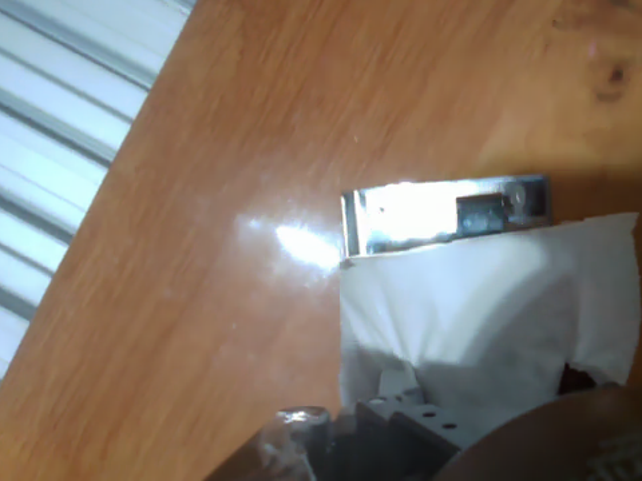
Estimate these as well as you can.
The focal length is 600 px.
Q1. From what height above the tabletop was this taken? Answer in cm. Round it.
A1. It's 31cm up.

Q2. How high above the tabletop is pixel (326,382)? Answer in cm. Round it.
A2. It's 0cm up.

